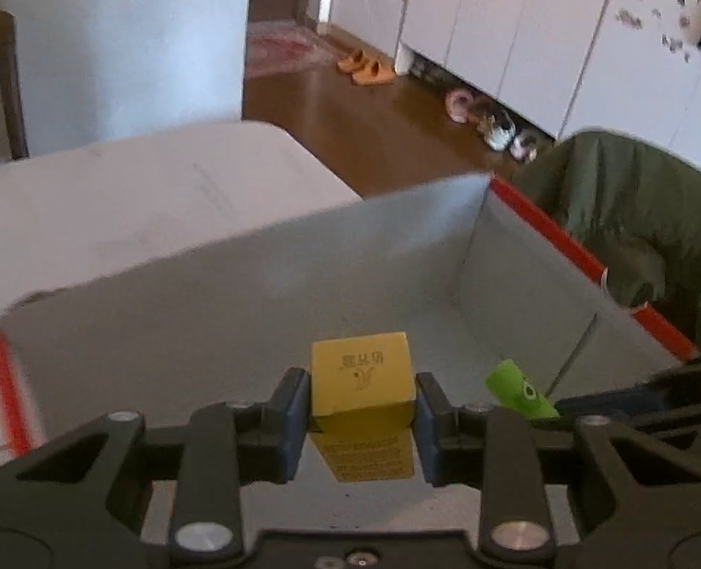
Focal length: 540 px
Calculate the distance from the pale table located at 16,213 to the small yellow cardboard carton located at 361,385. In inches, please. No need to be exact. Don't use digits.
fifteen inches
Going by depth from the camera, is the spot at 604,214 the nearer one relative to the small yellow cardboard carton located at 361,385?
no
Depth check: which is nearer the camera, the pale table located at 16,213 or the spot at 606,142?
the pale table located at 16,213
